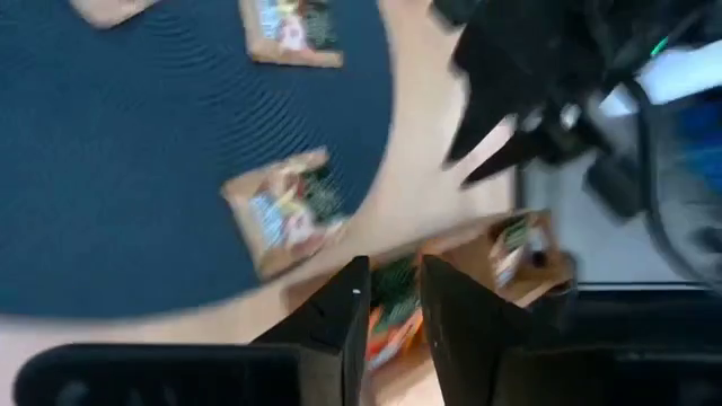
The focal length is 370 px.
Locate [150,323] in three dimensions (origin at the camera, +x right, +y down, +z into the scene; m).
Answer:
(-0.110, 0.060, 0.187)

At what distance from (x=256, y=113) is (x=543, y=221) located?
0.27 metres

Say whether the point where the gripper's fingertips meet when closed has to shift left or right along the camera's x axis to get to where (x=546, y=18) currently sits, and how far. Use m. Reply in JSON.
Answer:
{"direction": "right", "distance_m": 0.065}

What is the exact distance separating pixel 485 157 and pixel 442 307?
32.5 centimetres

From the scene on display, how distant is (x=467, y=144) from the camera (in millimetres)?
266

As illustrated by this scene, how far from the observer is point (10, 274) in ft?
0.53

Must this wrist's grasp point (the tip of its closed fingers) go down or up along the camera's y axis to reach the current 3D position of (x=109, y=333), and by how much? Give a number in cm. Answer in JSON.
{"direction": "down", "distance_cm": 4.3}

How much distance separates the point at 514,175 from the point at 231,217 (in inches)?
12.36

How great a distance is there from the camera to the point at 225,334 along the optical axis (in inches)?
8.18

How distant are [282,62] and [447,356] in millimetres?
237

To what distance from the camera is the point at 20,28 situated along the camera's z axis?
177 mm

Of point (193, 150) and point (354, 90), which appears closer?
point (193, 150)

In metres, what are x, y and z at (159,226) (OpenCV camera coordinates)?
(-0.111, 0.011, 0.197)

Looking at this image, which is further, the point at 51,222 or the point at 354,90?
the point at 354,90

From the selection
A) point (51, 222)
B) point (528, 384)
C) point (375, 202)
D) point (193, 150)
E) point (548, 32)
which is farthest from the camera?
point (375, 202)

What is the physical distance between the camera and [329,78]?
0.28 metres

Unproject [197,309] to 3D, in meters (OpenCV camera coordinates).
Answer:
(-0.092, 0.057, 0.201)

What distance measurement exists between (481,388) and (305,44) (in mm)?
267

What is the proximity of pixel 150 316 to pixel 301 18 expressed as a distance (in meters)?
0.23

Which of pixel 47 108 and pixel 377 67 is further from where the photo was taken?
pixel 377 67

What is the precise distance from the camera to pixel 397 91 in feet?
1.06

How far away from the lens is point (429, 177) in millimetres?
327

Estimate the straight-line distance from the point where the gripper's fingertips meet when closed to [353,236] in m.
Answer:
0.16

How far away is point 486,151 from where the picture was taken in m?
0.38

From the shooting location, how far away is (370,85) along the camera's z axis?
1.000 feet

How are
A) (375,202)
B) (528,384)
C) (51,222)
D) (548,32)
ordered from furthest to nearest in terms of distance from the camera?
(375,202)
(51,222)
(548,32)
(528,384)

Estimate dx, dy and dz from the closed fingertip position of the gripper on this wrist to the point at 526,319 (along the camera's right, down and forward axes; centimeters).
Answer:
(2.0, 0.2, -4.3)
